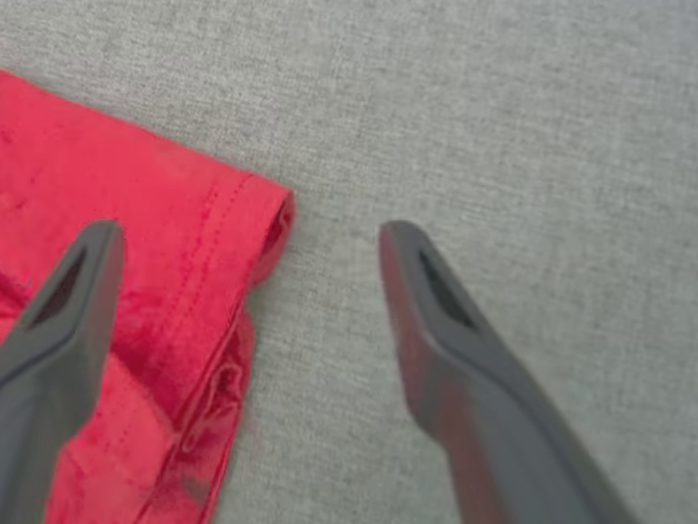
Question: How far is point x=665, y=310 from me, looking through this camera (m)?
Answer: 0.189 meters

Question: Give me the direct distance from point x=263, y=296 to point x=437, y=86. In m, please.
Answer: 0.080 meters

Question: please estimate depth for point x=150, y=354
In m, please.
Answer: 0.171 meters

